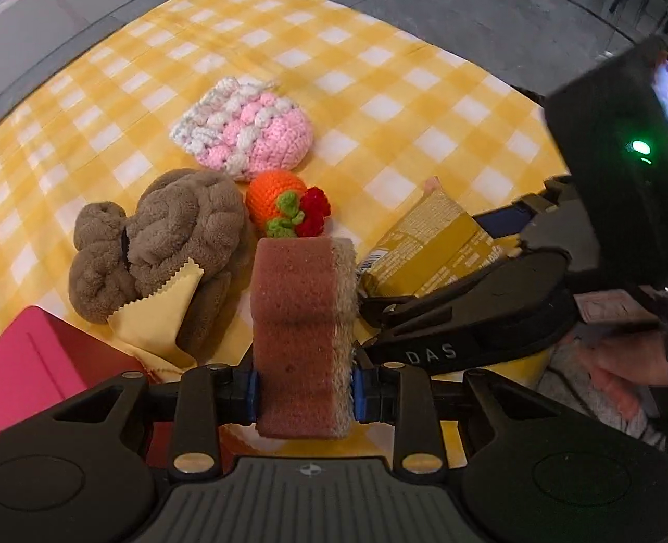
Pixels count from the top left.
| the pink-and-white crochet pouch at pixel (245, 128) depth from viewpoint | 0.244 m |
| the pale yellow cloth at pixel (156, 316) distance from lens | 0.181 m |
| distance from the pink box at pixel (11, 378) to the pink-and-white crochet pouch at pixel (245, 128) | 0.207 m |
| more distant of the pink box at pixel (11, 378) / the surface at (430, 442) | The pink box at pixel (11, 378) |
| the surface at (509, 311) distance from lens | 0.113 m |
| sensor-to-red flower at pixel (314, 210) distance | 0.235 m |
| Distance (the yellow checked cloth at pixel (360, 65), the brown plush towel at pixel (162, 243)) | 0.247 m |
